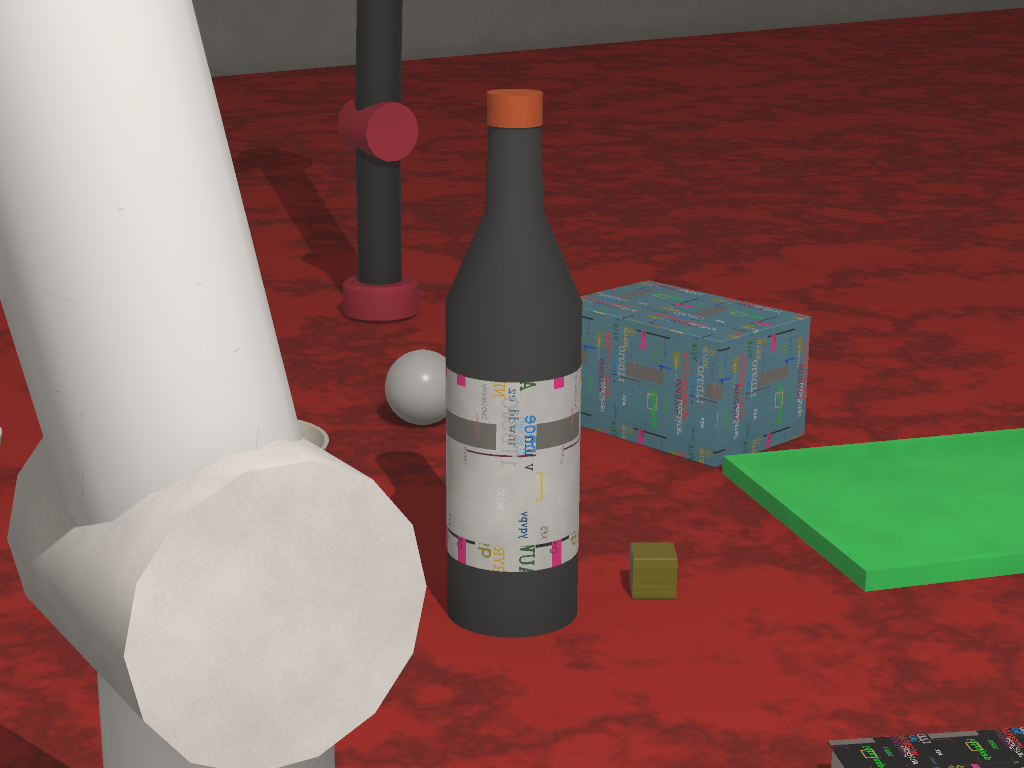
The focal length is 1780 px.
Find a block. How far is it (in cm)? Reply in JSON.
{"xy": [653, 571], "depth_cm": 104.8}
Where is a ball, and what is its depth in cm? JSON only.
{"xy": [418, 387], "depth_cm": 134.2}
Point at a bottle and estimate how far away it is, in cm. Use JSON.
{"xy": [513, 399], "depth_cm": 96.1}
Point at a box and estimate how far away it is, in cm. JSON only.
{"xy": [692, 371], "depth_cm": 127.8}
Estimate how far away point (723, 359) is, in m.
1.26
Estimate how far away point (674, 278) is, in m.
1.86
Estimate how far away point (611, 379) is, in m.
1.34
